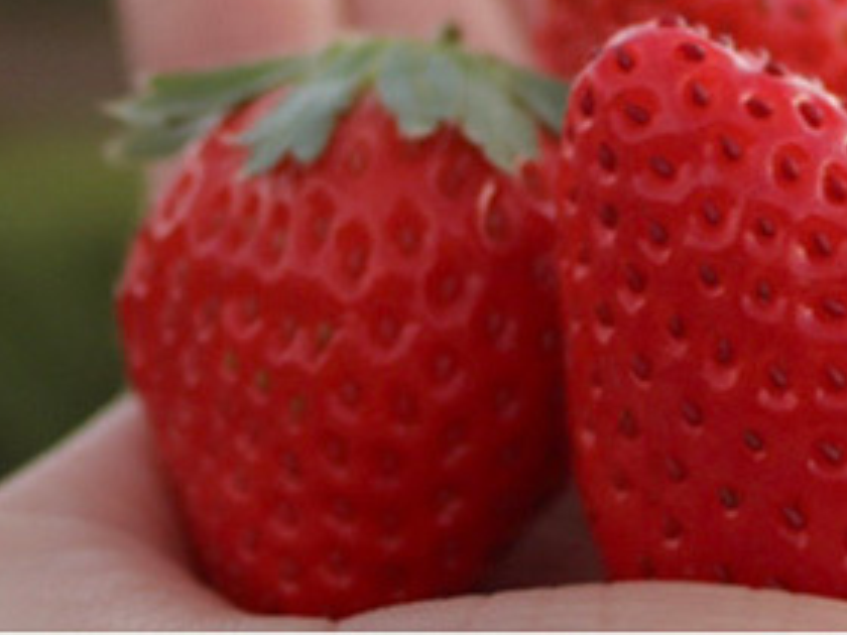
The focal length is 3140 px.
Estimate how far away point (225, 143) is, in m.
0.227
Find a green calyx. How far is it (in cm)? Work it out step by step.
Pixel: (337, 86)
Edges: (107, 110), (561, 92)
Size in the image = sqrt((561 - 107)**2 + (110 - 92)**2) = 454 px
Physical size ~ 3.2 cm
Depth = focal length * physical size / size in the image = 3140 * 3.2 / 454 = 22.1 cm
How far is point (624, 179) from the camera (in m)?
0.201
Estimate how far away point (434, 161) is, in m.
0.219
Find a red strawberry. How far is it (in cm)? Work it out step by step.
Pixel: (349, 319)
Edges: (343, 615), (349, 46)
Size in the image = sqrt((349 - 343)**2 + (615 - 46)**2) = 569 px
Physical size ~ 4.0 cm
Depth = focal length * physical size / size in the image = 3140 * 4.0 / 569 = 22.1 cm
